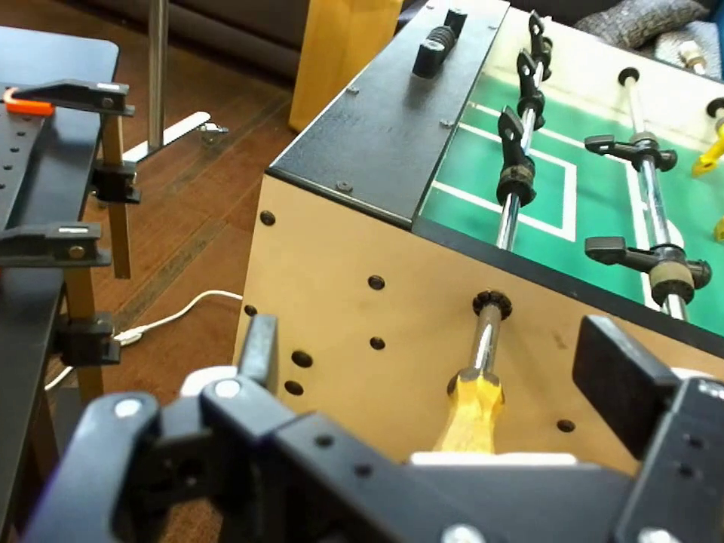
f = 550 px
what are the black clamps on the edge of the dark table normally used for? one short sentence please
they're used to hold things firmly in place against a surface.
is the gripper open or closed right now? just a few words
it's open
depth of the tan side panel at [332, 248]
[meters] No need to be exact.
0.44 m.
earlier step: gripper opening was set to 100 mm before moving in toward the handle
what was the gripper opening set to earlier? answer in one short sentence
the gripper opening was set to 100 mm.
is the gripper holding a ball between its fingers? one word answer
no
